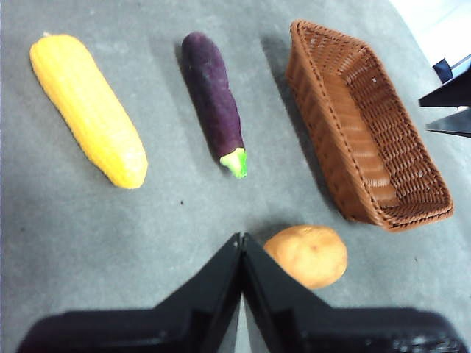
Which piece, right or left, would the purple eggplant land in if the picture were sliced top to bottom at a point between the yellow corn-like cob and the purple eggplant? right
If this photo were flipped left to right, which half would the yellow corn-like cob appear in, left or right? right
